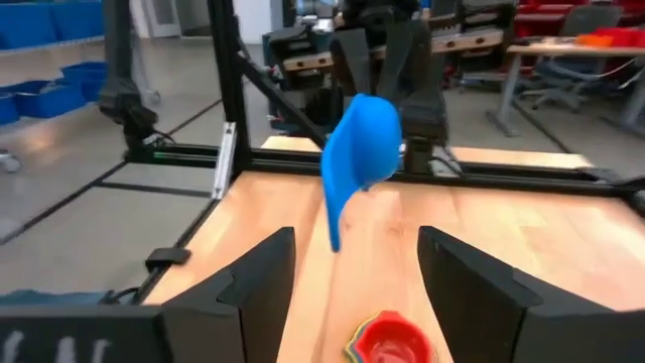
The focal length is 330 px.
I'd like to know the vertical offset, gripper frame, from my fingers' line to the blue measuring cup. 0.3 in up.
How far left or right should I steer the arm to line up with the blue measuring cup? 0.3 in to the right.
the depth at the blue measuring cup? 6.7 in.
